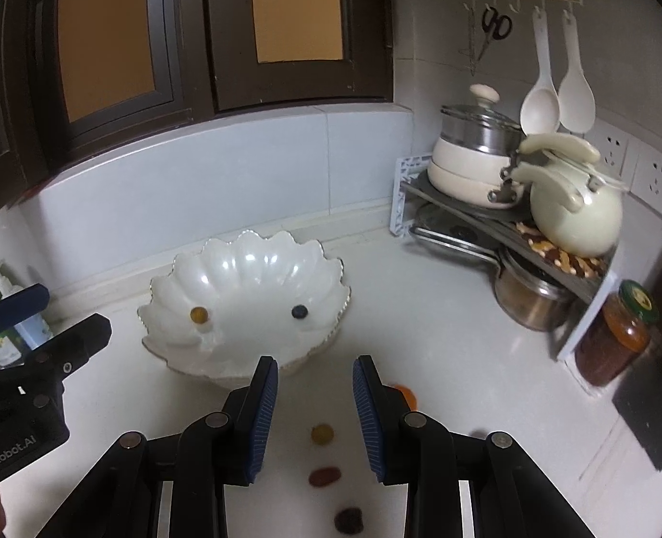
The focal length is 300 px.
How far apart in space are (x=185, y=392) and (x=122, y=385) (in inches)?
4.06

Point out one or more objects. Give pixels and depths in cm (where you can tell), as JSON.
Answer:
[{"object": "small yellowish fruit", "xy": [321, 435], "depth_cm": 26.2}, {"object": "dark fruit", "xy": [349, 521], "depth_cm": 19.7}, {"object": "orange fruit", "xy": [407, 395]}, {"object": "small amber fruit", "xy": [199, 315], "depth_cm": 38.3}, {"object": "blueberry", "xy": [300, 311], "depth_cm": 39.6}, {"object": "white scalloped bowl", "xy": [239, 262], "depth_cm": 46.7}]

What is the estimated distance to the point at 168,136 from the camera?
1.243 feet

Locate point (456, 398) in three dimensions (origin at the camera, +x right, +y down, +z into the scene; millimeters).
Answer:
(150, 150, 305)

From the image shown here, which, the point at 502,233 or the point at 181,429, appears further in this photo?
the point at 502,233

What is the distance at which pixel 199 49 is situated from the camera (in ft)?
1.14

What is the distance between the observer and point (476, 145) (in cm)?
37.2

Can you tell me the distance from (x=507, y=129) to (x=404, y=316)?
322 millimetres

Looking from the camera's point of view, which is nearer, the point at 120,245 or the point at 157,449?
the point at 157,449

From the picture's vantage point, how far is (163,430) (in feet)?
0.87

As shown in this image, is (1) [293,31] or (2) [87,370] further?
(1) [293,31]

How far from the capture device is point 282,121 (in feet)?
1.40

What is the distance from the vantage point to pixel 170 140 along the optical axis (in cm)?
36.5

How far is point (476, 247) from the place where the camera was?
44.5cm

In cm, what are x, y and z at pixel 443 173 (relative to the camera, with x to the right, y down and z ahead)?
(17.7, -15.1, 42.5)

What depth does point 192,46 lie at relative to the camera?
1.115ft

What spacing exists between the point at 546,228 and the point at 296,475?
0.43 metres

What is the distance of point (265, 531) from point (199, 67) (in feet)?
2.04
